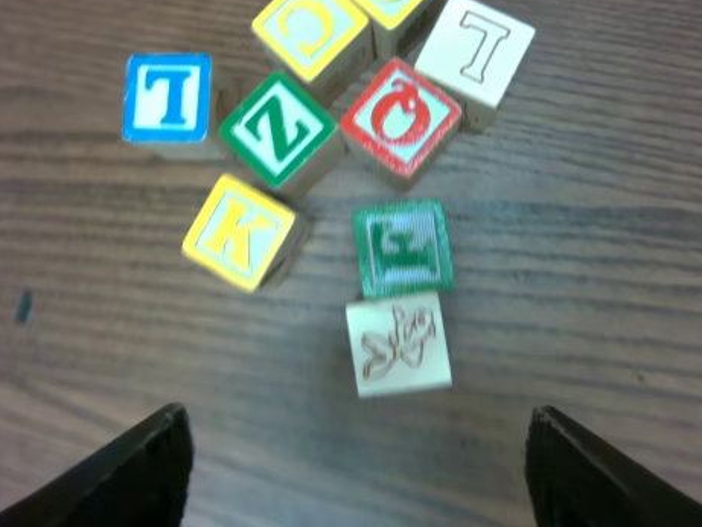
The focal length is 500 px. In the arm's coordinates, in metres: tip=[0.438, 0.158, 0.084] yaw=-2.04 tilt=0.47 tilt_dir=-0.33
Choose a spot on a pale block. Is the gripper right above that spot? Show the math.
Pale block: pixel (396, 331)
Spot straight below the gripper: (371, 368)
Gap right in the image: about 0.008 m
Gap up in the image: about 0.012 m
Image right, in the arm's axes = (cos(yaw), sin(yaw)) = (cos(-2.04), sin(-2.04)) = (-0.452, -0.892)
Image up, in the arm's axes = (-sin(yaw), cos(yaw)) = (0.892, -0.452)
Move = gap right * image right + gap up * image up = 0.008 * (-0.452, -0.892) + 0.012 * (0.892, -0.452) = (0.007, -0.013) m
Goal = tip + move = (0.438, 0.158) + (0.007, -0.013) = (0.445, 0.145) m
Distance to move = sqrt(0.007^2 + (-0.013)^2) = 0.015 m
Lined up (within 0.02 m)? 0.015 < 0.02, so yes
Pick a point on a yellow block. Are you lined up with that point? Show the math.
Yellow block: pixel (244, 221)
Spot straight below the gripper: (371, 368)
Gap right in the image: about -0.042 m
Gap up in the image: about 0.047 m
Image right, in the arm's axes = (cos(yaw), sin(yaw)) = (cos(-2.04), sin(-2.04)) = (-0.452, -0.892)
Image up, in the arm's axes = (-sin(yaw), cos(yaw)) = (0.892, -0.452)
Move = gap right * image right + gap up * image up = -0.042 * (-0.452, -0.892) + 0.047 * (0.892, -0.452) = (0.061, 0.016) m
Goal = tip + move = (0.438, 0.158) + (0.061, 0.016) = (0.499, 0.174) m
Distance to move = sqrt(0.061^2 + 0.016^2) = 0.063 m
Lined up (within 0.02 m)? 0.063 >= 0.02, so no
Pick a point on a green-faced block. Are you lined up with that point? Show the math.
Green-faced block: pixel (399, 229)
Spot straight below the gripper: (371, 368)
Gap right in the image: about 0.009 m
Gap up in the image: about 0.044 m
Image right, in the arm's axes = (cos(yaw), sin(yaw)) = (cos(-2.04), sin(-2.04)) = (-0.452, -0.892)
Image up, in the arm's axes = (-sin(yaw), cos(yaw)) = (0.892, -0.452)
Move = gap right * image right + gap up * image up = 0.009 * (-0.452, -0.892) + 0.044 * (0.892, -0.452) = (0.035, -0.028) m
Goal = tip + move = (0.438, 0.158) + (0.035, -0.028) = (0.473, 0.130) m
Distance to move = sqrt(0.035^2 + (-0.028)^2) = 0.045 m
Lined up (within 0.02 m)? 0.045 >= 0.02, so no
